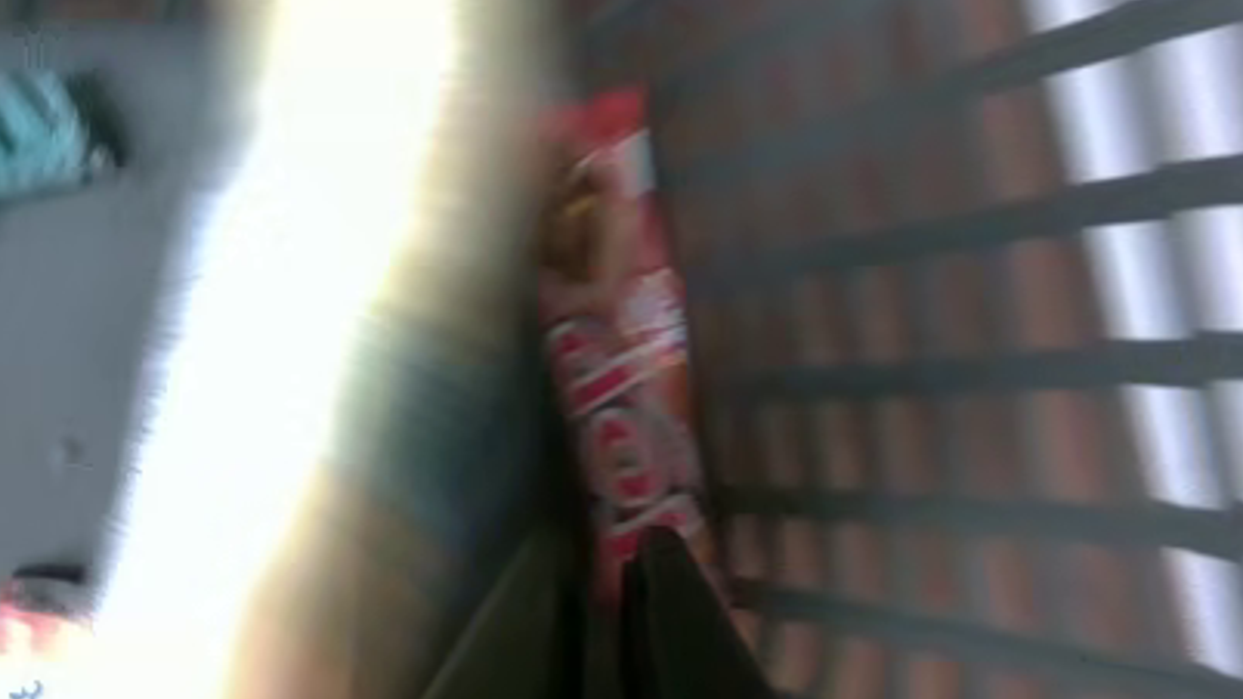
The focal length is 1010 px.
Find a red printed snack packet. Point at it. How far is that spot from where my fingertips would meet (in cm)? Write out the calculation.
Where the fingertips would meet: at (585, 585), depth: about 9.5 cm
Red printed snack packet: at (610, 289), depth: about 32.3 cm
Ahead = object depth - fingertip depth = 32.3 - 9.5 = 22.8 cm
Right of the fingertips: about 0.6 cm
Down from the fingertips: about -1.5 cm
Distance = sqrt(ahead^2 + right^2 + down^2) = sqrt(22.8^2 + 0.6^2 + (-1.5)^2) = 22.9 cm
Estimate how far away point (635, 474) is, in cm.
31.3
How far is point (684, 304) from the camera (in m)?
0.320
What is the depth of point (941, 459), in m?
0.252
